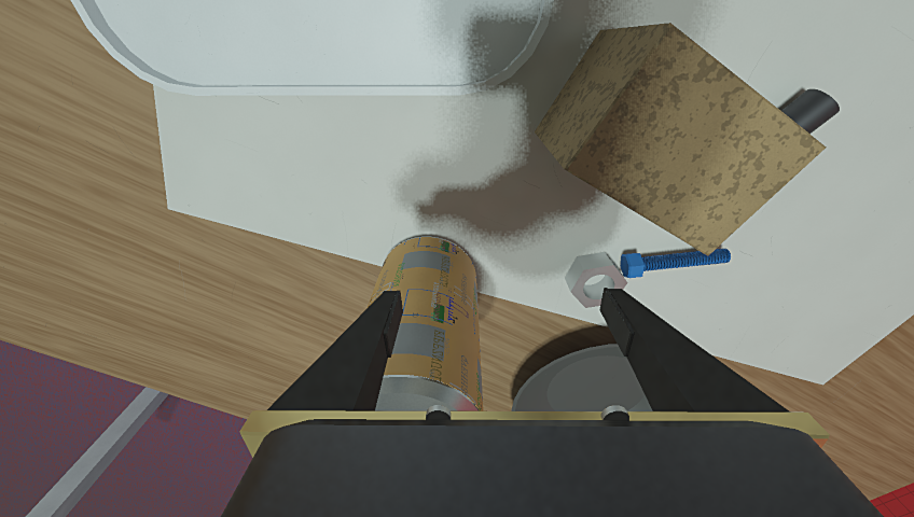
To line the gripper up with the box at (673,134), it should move 6 cm to the right and 5 cm up.
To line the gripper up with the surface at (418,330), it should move 3 cm to the left and 3 cm down.
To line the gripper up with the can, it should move 3 cm to the left and 3 cm down.
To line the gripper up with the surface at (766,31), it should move 13 cm to the right and 9 cm up.
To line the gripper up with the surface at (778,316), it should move 22 cm to the right and 9 cm down.
